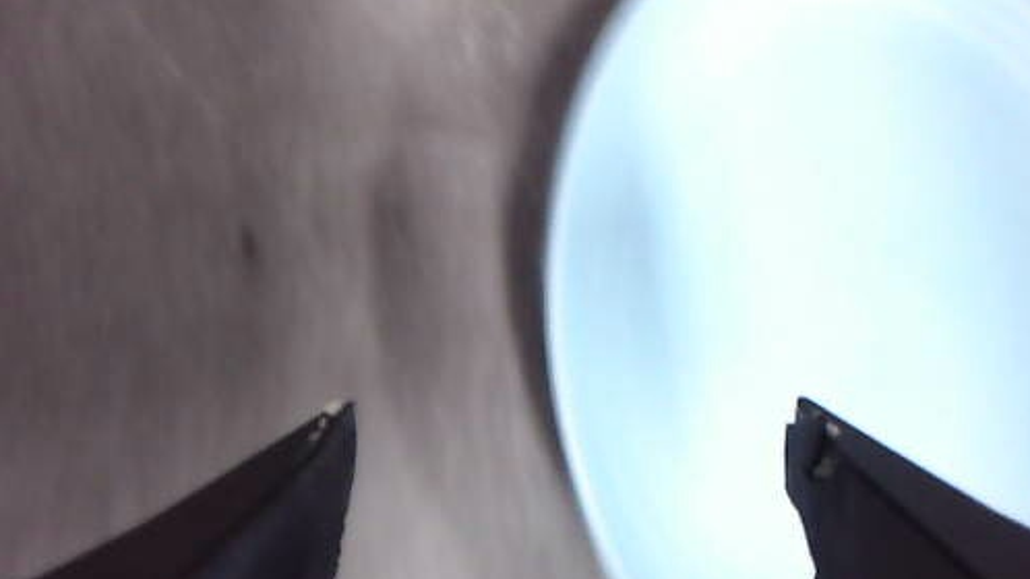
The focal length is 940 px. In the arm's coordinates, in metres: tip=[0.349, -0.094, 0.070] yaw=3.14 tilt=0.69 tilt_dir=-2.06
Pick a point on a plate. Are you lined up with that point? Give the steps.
Plate: pixel (888, 282)
Where the gripper would land, going straight down: (467, 444)
Error right in the picture ≈ 0.100 m
Error up in the picture ≈ 0.037 m
Picture right, in the arm's axes = (cos(yaw), sin(yaw)) = (cos(3.14), sin(3.14)) = (-1.000, 0.002)
Picture up, in the arm's axes = (-sin(yaw), cos(yaw)) = (-0.002, -1.000)
Move = error right · picture right + error up · picture up = 0.100 · (-1.000, 0.002) + 0.037 · (-0.002, -1.000) = (-0.100, -0.037) m
New position = tip + move = (0.349, -0.094) + (-0.100, -0.037) = (0.249, -0.131) m
Length of the move = √((-0.100)² + (-0.037)²) = 0.107 m
Lined up (within 0.02 m)? 0.107 ≥ 0.02, so no
